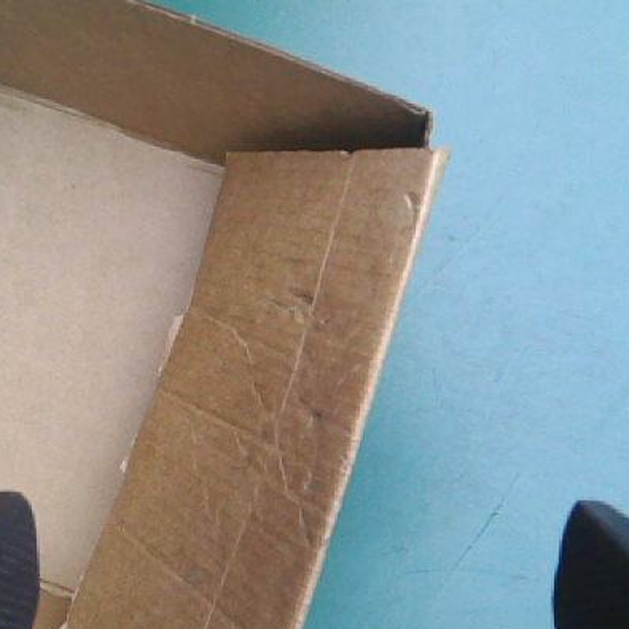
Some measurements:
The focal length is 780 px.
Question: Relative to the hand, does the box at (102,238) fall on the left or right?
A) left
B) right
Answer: A

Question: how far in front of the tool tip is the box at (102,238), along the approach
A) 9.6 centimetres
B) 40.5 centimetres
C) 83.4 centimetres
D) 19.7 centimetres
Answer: D

